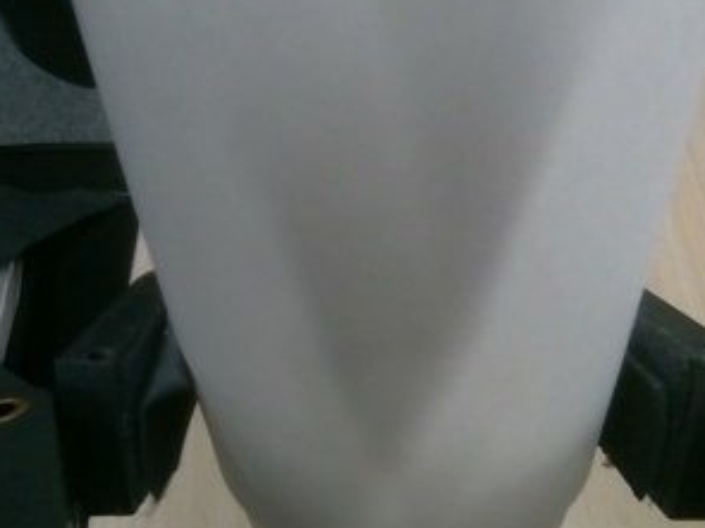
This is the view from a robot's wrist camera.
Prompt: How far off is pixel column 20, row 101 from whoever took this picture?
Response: 919mm.

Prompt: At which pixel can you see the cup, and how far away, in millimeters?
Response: column 397, row 237, 49mm

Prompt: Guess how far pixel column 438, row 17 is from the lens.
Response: 40mm.

